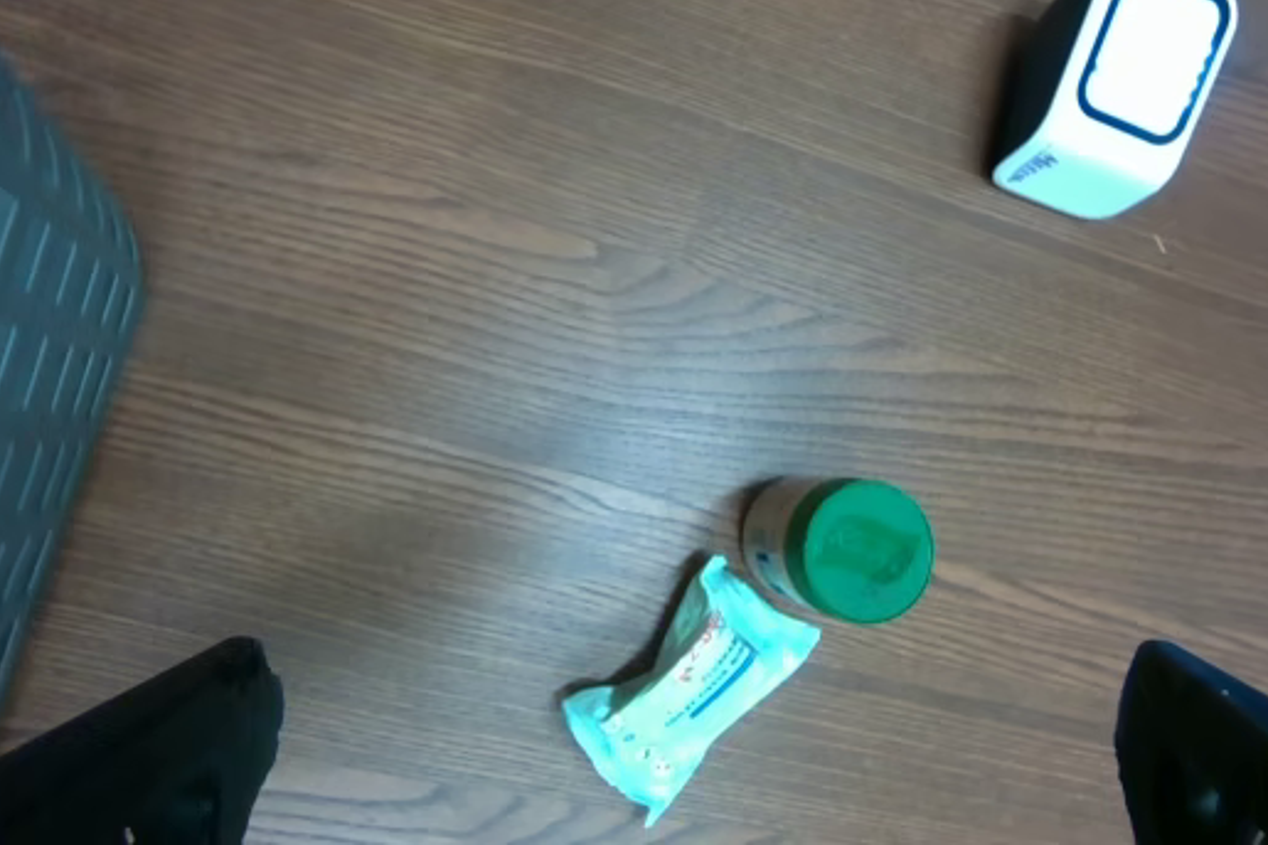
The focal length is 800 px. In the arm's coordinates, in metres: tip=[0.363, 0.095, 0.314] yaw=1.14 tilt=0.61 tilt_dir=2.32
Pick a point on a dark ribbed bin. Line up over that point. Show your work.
Dark ribbed bin: at (6, 237)
Going straight down, the gripper lands at: (503, 532)
Offset right in the image ≈ -0.160 m
Offset up in the image ≈ 0.097 m
Image right, in the arm's axes = (cos(yaw), sin(yaw)) = (cos(1.14), sin(1.14)) = (0.418, 0.909)
Image up, in the arm's axes = (-sin(yaw), cos(yaw)) = (-0.909, 0.418)
Move = offset right * image right + offset up * image up = -0.160 * (0.418, 0.909) + 0.097 * (-0.909, 0.418) = (-0.155, -0.105) m
Goal = tip + move = (0.363, 0.095) + (-0.155, -0.105) = (0.208, -0.010) m
Length of the move = sqrt((-0.155)^2 + (-0.105)^2) = 0.187 m
Already lined up (within 0.02 m)? 0.187 >= 0.02, so no
